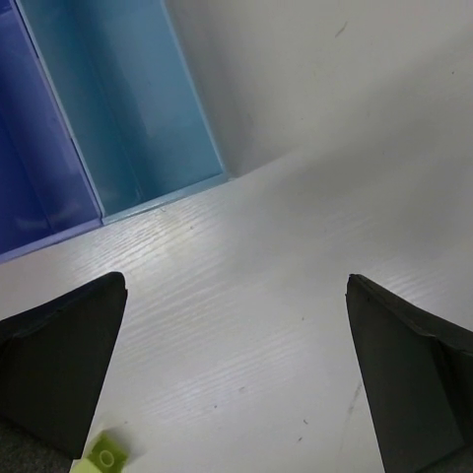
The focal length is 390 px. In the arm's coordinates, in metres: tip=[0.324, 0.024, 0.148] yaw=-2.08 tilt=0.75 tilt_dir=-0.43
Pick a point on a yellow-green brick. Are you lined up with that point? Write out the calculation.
Yellow-green brick: pixel (106, 456)
Going straight down, the gripper lands at: (256, 236)
Gap right in the image ≈ -0.116 m
Gap up in the image ≈ -0.175 m
Image right, in the arm's axes = (cos(yaw), sin(yaw)) = (cos(-2.08), sin(-2.08)) = (-0.487, -0.873)
Image up, in the arm's axes = (-sin(yaw), cos(yaw)) = (0.873, -0.487)
Move = gap right · image right + gap up · image up = -0.116 · (-0.487, -0.873) + (-0.175) · (0.873, -0.487) = (-0.096, 0.186) m
New position = tip + move = (0.324, 0.024) + (-0.096, 0.186) = (0.228, 0.210) m
Distance to move = √((-0.096)² + 0.186²) = 0.209 m
Lined up (within 0.02 m)? 0.209 ≥ 0.02, so no
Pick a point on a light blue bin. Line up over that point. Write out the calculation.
Light blue bin: pixel (121, 109)
Going straight down, the gripper lands at: (256, 236)
Gap right in the image ≈ -0.096 m
Gap up in the image ≈ 0.091 m
Image right, in the arm's axes = (cos(yaw), sin(yaw)) = (cos(-2.08), sin(-2.08)) = (-0.487, -0.873)
Image up, in the arm's axes = (-sin(yaw), cos(yaw)) = (0.873, -0.487)
Move = gap right · image right + gap up · image up = -0.096 · (-0.487, -0.873) + 0.091 · (0.873, -0.487) = (0.126, 0.039) m
New position = tip + move = (0.324, 0.024) + (0.126, 0.039) = (0.450, 0.063) m
Distance to move = √(0.126² + 0.039²) = 0.132 m
Lined up before the move (within 0.02 m)? 0.132 ≥ 0.02, so no
